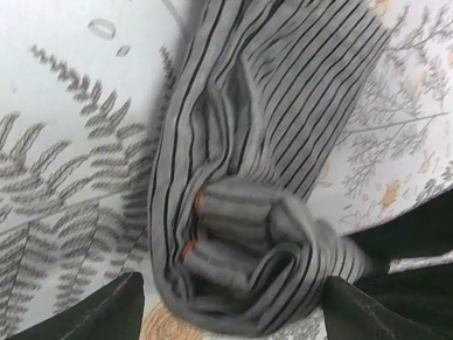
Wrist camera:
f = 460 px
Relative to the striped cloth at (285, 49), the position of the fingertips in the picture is lower.
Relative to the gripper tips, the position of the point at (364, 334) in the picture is lower.
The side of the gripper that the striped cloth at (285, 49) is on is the right.
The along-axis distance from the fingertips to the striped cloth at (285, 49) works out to 3.2 inches.
